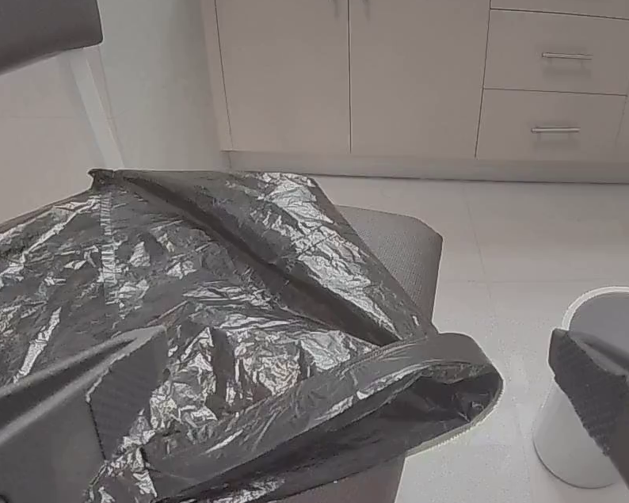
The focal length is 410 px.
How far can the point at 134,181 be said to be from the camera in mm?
414

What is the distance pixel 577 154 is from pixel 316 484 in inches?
48.52

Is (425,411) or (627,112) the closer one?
(425,411)

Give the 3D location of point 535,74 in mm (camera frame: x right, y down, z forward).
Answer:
(600, -453, 940)

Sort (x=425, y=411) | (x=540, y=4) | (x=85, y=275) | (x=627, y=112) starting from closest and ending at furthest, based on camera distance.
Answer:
(x=425, y=411) < (x=85, y=275) < (x=540, y=4) < (x=627, y=112)

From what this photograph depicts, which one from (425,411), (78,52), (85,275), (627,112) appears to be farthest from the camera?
(627,112)

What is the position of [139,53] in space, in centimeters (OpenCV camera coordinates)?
(-38.5, -40.0, 77.1)

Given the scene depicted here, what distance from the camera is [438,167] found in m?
1.227

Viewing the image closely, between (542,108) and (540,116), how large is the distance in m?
0.022

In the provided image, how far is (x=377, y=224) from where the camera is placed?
371mm

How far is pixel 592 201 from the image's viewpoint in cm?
110.2

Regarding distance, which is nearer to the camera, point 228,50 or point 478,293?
point 478,293

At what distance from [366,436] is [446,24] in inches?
39.66

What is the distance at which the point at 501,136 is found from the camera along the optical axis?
3.537ft

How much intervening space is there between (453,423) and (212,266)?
19.3 centimetres

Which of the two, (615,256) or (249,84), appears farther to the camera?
(249,84)

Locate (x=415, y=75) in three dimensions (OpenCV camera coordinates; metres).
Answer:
(0.272, -0.466, 1.010)

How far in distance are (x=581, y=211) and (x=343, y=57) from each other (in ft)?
2.739

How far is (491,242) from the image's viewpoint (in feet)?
3.328

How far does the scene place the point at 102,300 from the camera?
286mm

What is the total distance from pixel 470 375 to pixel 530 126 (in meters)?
1.070

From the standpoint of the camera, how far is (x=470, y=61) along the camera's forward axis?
95.5 centimetres

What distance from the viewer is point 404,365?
0.196m
